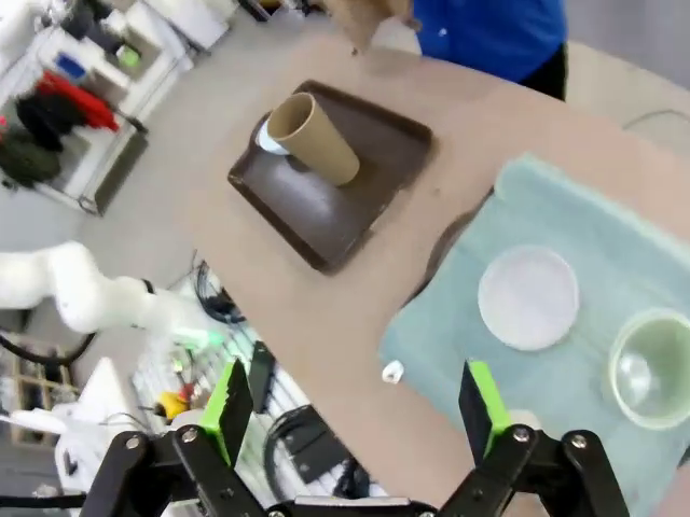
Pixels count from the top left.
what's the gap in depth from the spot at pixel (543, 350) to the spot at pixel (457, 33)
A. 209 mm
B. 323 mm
A
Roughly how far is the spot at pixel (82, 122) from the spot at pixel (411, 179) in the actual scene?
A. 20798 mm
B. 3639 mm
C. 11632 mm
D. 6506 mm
B
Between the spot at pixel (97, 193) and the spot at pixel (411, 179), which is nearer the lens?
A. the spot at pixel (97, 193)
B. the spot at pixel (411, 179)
B
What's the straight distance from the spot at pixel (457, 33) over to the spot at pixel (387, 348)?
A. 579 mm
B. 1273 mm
A
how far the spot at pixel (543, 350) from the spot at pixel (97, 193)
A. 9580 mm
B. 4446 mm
B
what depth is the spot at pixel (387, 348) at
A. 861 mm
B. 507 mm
B
